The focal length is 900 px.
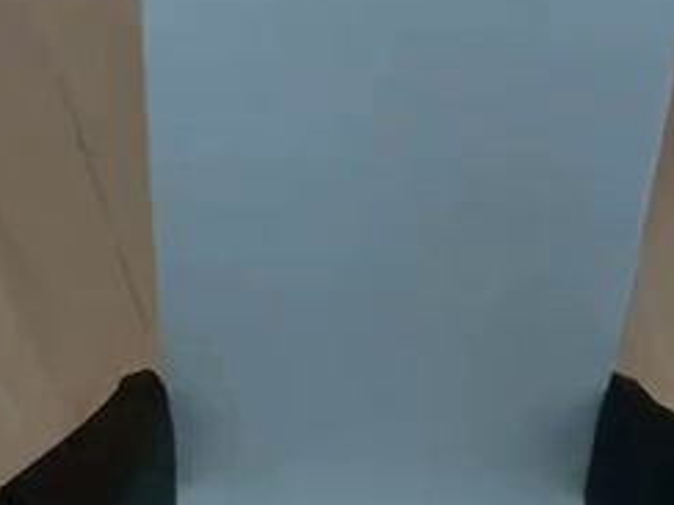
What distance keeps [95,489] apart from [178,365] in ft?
0.061

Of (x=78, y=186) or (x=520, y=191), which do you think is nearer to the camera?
(x=520, y=191)

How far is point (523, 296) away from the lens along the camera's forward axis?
3.43 inches

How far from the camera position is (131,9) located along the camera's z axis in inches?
5.27

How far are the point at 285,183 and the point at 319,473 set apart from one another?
3.1 cm

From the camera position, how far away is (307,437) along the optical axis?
0.300ft

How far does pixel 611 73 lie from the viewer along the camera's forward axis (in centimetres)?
8.1

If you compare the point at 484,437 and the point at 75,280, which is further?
the point at 75,280

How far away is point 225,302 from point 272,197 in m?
0.011

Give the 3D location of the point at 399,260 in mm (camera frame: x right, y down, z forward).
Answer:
(6, 1, 86)

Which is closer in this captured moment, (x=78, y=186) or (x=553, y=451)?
(x=553, y=451)

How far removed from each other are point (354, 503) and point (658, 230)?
0.072 meters

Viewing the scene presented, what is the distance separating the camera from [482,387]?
0.090 m

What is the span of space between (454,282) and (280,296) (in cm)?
1.7

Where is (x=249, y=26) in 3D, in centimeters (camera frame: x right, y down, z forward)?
(-0.8, -2.0, 7.9)

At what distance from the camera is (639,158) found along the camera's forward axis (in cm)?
8.3

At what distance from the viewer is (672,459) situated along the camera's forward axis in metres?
0.082

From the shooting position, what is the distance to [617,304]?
0.289ft

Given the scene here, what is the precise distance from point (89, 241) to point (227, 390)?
6.8 centimetres

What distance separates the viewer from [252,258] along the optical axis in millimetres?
85

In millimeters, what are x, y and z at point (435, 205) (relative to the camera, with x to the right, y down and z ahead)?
(9, -4, 84)
